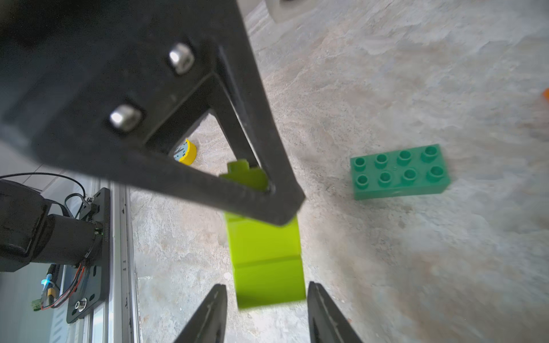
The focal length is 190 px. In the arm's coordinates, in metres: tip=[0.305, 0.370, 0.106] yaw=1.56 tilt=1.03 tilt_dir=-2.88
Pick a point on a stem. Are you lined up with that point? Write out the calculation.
Stem: at (267, 252)
Spot straight below the gripper: (267, 291)
Offset right in the picture ≈ 0.008 m
Offset up in the picture ≈ 0.014 m
Picture right, in the arm's axes = (cos(yaw), sin(yaw)) = (cos(1.56), sin(1.56)) = (0.011, 1.000)
Picture up, in the arm's axes = (-sin(yaw), cos(yaw)) = (-1.000, 0.011)
Move = offset right × picture right + offset up × picture up = 0.008 × (0.011, 1.000) + 0.014 × (-1.000, 0.011) = (-0.014, 0.008) m
Target = tip + move = (0.305, 0.370) + (-0.014, 0.008) = (0.291, 0.378) m
Length of the move = √((-0.014)² + 0.008²) = 0.016 m
Lined up (within 0.02 m)? 0.016 < 0.02, so yes
